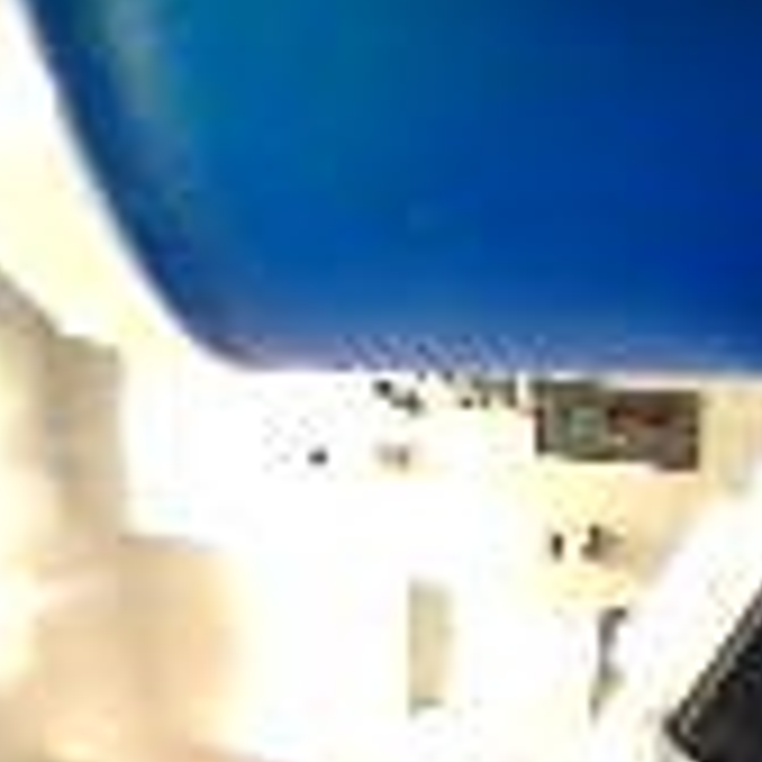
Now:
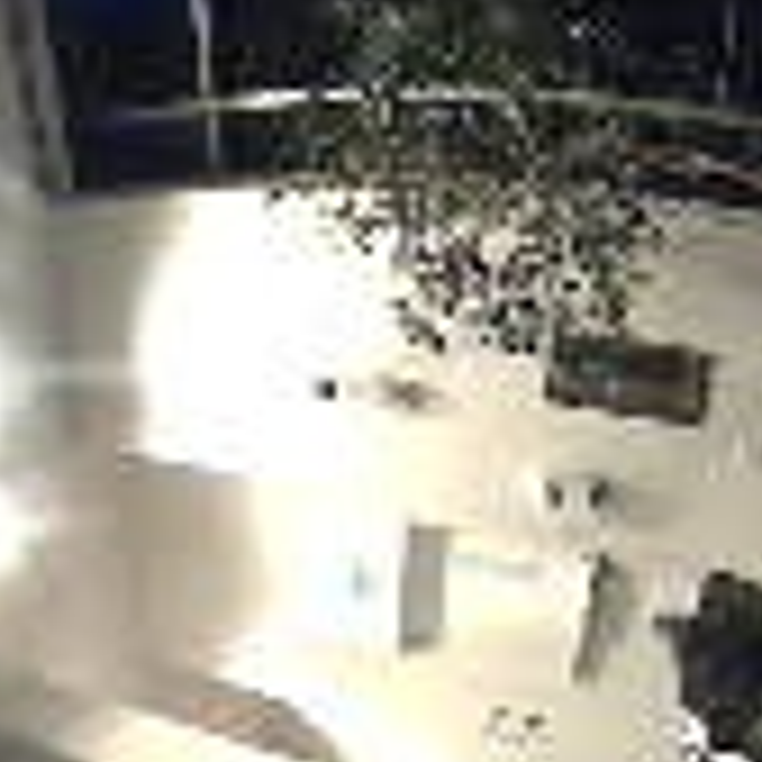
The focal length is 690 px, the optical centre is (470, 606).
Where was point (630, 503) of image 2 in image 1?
[631, 550]
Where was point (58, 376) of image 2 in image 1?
[58, 448]
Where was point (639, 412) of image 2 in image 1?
[632, 459]
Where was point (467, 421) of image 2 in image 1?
[462, 478]
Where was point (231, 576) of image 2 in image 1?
[239, 643]
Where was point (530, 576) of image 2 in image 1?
[536, 630]
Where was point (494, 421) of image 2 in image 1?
[489, 477]
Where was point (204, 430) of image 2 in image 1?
[202, 498]
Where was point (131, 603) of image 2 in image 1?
[139, 674]
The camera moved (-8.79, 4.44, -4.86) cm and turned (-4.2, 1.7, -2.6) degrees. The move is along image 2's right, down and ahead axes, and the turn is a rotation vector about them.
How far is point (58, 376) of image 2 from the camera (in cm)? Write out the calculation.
In image 1: (58, 448)
Lens distortion: too large to triangulate
Depth by eye ~ 351.2 cm
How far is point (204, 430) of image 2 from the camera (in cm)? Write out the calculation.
In image 1: (202, 498)
Lens distortion: too large to triangulate
Depth by eye ~ 349.7 cm
